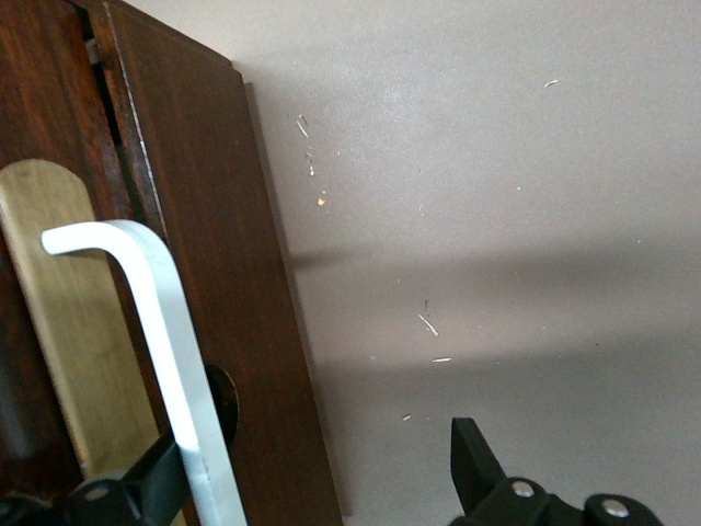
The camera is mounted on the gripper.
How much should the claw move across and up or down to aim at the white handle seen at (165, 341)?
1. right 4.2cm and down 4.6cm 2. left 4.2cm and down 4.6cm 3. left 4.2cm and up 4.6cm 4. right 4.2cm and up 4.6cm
3.
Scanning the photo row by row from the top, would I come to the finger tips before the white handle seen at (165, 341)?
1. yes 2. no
2.
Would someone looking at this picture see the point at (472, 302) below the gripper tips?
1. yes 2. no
2.
